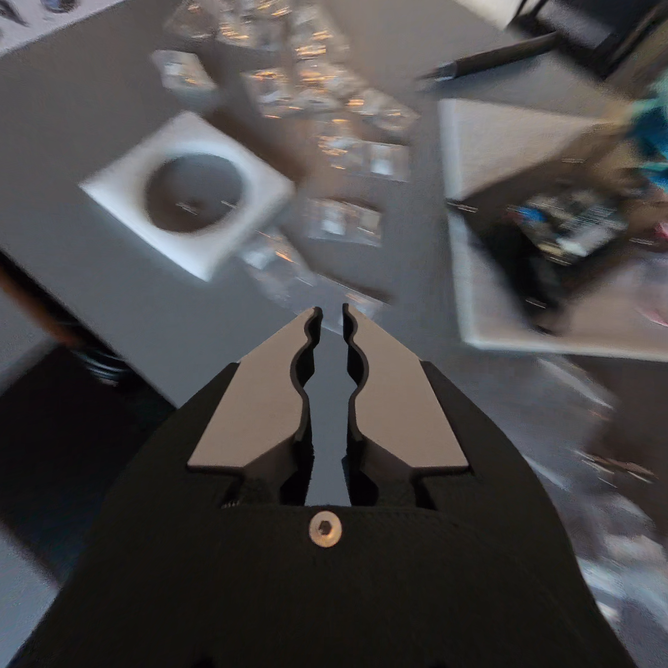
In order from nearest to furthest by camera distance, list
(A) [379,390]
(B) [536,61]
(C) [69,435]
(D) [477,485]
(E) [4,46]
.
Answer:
1. (D) [477,485]
2. (A) [379,390]
3. (C) [69,435]
4. (E) [4,46]
5. (B) [536,61]

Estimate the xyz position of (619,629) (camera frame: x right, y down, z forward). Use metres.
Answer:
(0.196, 0.203, 0.192)

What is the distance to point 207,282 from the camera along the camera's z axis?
0.229 m

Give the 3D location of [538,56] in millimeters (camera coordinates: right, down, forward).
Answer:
(252, -342, 346)

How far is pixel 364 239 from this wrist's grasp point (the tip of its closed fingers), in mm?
126

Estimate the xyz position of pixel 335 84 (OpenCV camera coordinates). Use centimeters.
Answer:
(0.2, -26.6, 29.8)

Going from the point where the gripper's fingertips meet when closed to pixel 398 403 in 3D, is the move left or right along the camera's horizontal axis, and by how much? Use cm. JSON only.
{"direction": "right", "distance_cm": 1.9}

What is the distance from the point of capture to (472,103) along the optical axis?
310mm

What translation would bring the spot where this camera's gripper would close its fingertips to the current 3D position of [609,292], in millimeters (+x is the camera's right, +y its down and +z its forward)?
(255, -24, 107)

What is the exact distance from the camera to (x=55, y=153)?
24.5cm

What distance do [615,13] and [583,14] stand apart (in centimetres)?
12.9

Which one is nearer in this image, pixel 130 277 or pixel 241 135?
pixel 130 277

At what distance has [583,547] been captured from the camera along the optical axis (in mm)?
204

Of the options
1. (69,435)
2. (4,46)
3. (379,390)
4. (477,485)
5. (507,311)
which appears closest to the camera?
(477,485)

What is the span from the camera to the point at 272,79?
292 mm

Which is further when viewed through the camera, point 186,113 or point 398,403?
point 186,113

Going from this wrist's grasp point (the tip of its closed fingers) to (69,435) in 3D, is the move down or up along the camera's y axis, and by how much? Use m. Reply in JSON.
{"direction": "down", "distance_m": 0.084}

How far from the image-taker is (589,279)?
0.832 ft

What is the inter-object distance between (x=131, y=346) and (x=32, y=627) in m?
0.171

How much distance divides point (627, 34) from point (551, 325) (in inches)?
88.73

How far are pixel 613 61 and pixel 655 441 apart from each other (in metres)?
2.079

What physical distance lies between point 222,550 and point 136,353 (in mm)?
208

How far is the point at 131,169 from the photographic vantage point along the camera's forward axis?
0.768 feet

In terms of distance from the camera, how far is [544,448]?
22.0 centimetres

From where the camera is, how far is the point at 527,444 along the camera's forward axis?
21.9 cm

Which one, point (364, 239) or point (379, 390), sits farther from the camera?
point (364, 239)

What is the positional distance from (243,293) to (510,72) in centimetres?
41.0
